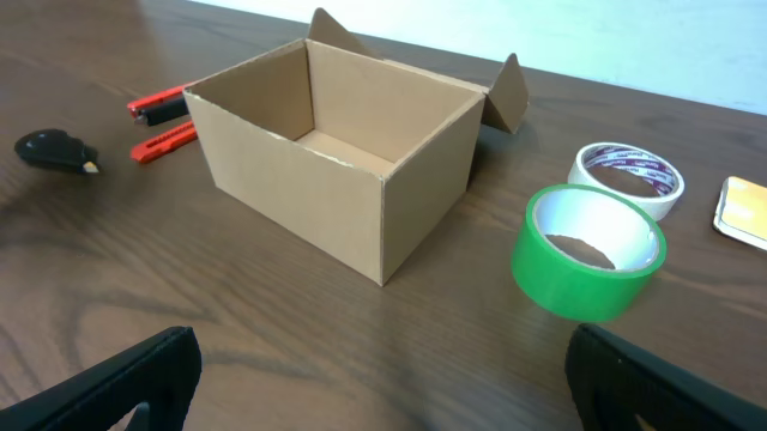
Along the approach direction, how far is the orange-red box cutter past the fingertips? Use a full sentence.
Depth-wise, along the approach, the orange-red box cutter lies in front of the fingers by 30.8 centimeters.
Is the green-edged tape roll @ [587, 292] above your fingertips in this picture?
Yes.
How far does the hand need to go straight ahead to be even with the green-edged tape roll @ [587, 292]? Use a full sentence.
Looking down the gripper's axis, the fingertips are behind the green-edged tape roll by 13.1 centimeters.
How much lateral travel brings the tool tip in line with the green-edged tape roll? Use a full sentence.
Laterally, the green-edged tape roll lies away from the gripper tips by 13.1 centimeters right.
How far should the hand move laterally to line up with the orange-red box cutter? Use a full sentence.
The left/right displacement of the orange-red box cutter relative to the tool tip is 23.1 centimeters left.
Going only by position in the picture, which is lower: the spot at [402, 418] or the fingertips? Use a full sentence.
The spot at [402, 418] is lower in the picture.
